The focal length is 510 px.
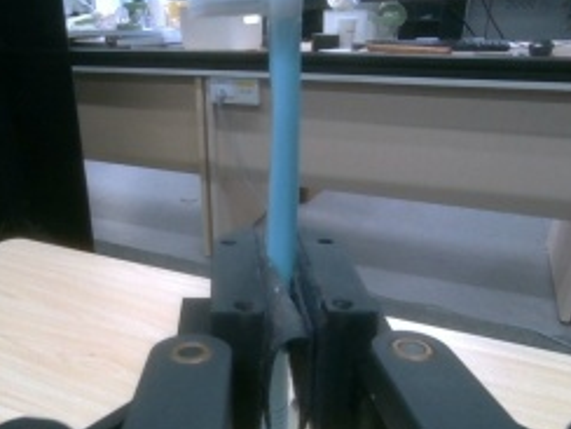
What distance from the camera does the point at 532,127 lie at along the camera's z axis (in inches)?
53.99

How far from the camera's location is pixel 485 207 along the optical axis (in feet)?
4.913

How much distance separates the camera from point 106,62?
1.344 m

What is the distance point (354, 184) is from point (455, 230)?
72.1 centimetres

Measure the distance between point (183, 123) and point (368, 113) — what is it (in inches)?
24.09

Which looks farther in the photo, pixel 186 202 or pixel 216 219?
pixel 186 202

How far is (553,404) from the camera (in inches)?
15.08

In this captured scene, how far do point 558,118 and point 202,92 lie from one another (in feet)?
3.258

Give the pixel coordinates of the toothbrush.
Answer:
[281,153]

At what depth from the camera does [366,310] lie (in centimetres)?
7.9

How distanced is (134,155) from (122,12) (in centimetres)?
63.1

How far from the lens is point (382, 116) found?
1496mm

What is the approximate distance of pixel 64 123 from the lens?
4.244 feet

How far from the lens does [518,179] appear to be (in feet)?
4.706

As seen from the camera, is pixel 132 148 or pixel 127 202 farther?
pixel 127 202

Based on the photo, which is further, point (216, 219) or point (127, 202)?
point (127, 202)

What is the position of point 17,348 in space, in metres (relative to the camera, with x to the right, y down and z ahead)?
(-0.234, 0.116, 0.413)

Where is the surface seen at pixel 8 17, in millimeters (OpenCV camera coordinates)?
(-699, -498, 1225)
